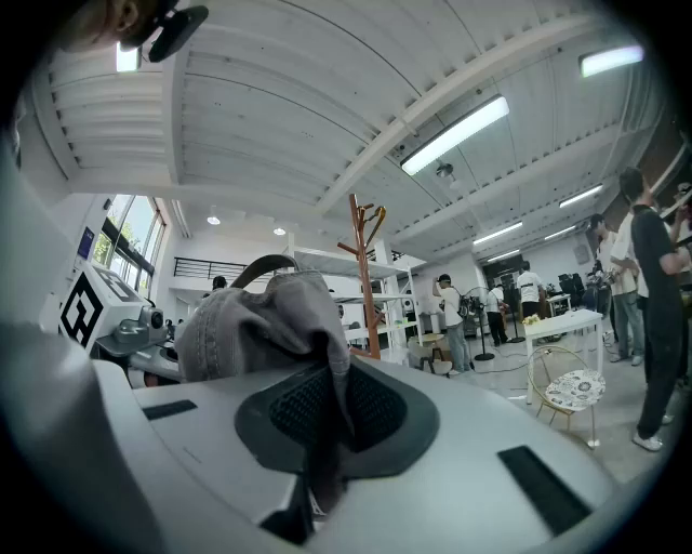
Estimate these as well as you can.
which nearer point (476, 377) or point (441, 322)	point (476, 377)
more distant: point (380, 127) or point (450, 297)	point (450, 297)
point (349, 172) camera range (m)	1.76
